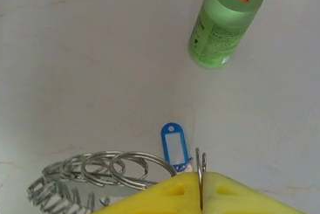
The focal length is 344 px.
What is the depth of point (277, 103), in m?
0.377
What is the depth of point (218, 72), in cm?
37.9
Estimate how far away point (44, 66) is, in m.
0.343
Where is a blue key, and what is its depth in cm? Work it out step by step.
Location: (173, 144)
Opposite edges: (163, 150), (186, 144)
Apparent size = sqrt((186 - 163)^2 + (150 - 144)^2) = 24 px
True size: about 2.3 cm
Depth = focal length * true size / apparent size = 344 * 2.3 / 24 = 33.0 cm
